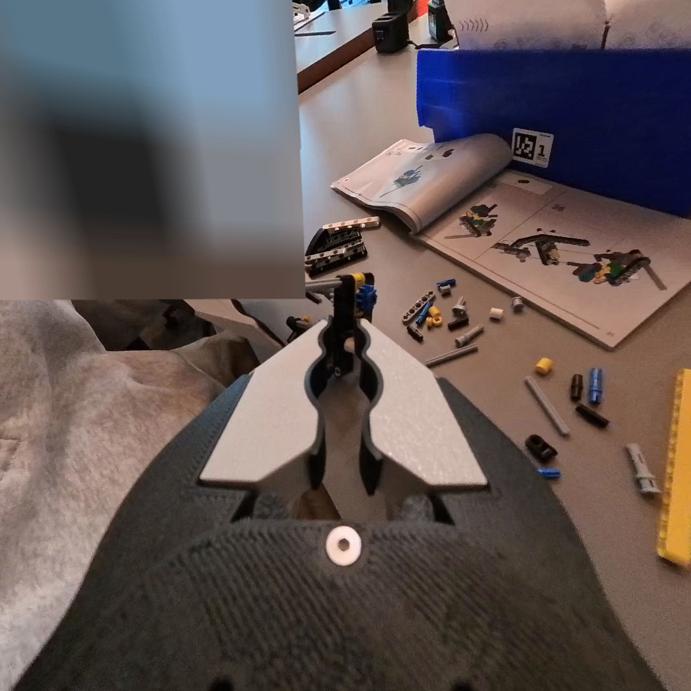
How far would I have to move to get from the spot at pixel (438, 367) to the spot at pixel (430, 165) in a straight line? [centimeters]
Roughly 23.8 centimeters in a straight line.

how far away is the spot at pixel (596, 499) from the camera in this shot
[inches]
Roughly 6.0 inches from the viewpoint.

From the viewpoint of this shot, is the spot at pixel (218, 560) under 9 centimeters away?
yes

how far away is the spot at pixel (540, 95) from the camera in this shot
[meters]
Close to 0.237 meters.

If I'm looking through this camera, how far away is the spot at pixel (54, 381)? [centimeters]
Roughly 21.0 centimeters.

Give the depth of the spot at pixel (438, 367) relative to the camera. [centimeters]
21.9 centimeters, roughly.

